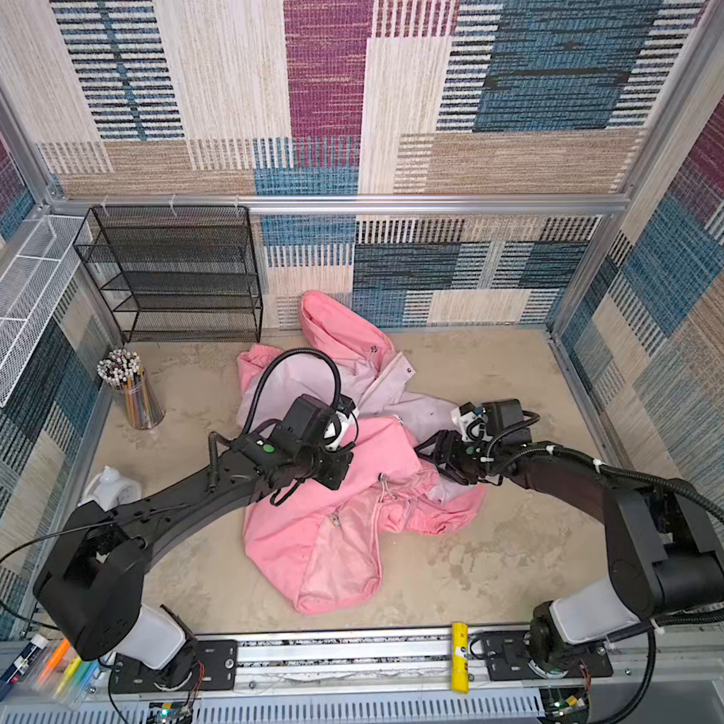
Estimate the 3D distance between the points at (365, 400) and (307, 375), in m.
0.144
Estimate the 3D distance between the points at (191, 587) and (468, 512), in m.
0.539
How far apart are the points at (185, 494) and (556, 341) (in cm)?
111.6
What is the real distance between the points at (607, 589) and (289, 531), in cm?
52.0
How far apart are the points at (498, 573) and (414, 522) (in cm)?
17.1
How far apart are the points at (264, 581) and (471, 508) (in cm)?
41.8
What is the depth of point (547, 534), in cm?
88.2
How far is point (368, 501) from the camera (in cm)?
82.8
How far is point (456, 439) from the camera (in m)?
0.837
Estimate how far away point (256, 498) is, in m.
0.597
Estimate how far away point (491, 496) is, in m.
0.930
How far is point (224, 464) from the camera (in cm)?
57.0
